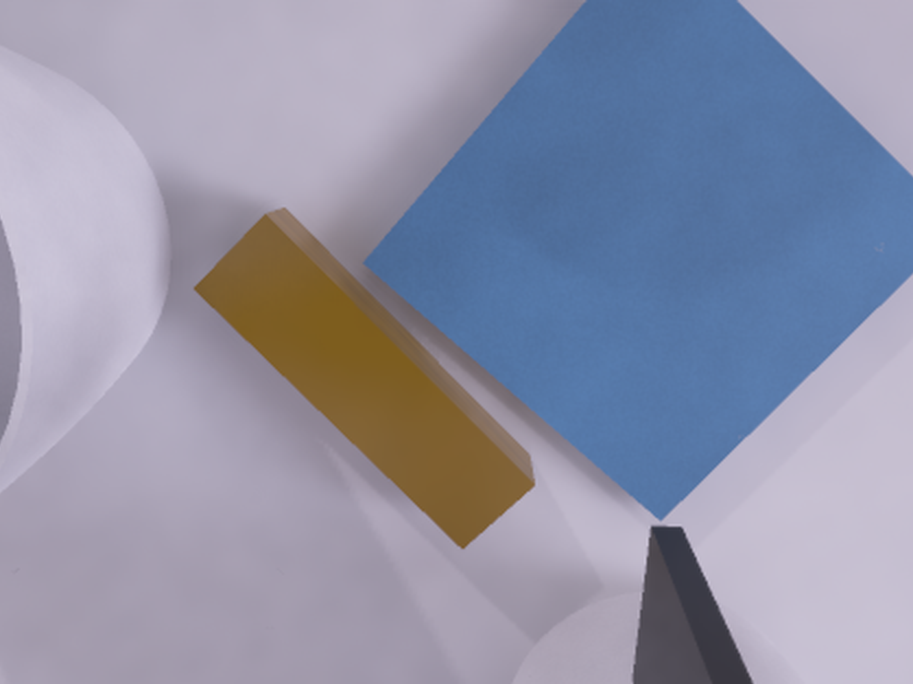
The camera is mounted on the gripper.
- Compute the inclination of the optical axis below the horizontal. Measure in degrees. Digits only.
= 78
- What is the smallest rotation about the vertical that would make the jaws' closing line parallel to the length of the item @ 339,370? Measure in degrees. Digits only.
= 43
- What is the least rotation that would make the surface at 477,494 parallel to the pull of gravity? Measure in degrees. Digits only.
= 90
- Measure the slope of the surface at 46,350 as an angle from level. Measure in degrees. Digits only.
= 89
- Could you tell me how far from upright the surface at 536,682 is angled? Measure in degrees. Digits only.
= 5
